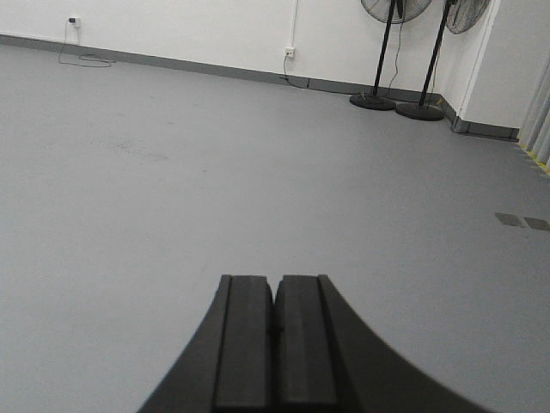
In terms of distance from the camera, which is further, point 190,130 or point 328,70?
point 328,70

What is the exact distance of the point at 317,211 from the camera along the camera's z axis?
1.917m

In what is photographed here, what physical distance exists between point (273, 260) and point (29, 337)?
78.8cm

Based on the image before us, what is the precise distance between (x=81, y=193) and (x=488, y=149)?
2.509 metres

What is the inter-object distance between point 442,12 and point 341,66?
2.881 ft

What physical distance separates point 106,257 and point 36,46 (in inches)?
140.53

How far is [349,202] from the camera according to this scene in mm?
2019

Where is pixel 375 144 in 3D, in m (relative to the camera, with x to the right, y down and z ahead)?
(0.661, -0.301, 2.740)

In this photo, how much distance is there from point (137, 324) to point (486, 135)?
2.788m

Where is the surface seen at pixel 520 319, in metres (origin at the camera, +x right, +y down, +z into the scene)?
(0.818, 0.423, 1.412)

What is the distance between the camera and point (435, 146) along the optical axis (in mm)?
2812

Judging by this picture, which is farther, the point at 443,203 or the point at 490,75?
the point at 490,75

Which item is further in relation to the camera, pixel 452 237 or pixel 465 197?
pixel 465 197

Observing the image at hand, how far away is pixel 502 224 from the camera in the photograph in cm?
196.7

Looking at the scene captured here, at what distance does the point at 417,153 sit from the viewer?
267.2 cm

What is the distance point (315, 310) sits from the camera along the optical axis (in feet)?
0.413

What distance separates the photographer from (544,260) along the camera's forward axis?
68.52 inches

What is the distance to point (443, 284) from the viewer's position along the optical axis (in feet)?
5.051

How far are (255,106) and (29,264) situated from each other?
2.132 metres

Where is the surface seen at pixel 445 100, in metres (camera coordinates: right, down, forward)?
(1.443, -0.762, 3.565)

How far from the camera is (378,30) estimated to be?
3.565 meters

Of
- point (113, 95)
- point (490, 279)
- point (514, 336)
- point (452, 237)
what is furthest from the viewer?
point (113, 95)

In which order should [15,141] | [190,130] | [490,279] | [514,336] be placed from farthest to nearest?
1. [190,130]
2. [15,141]
3. [490,279]
4. [514,336]
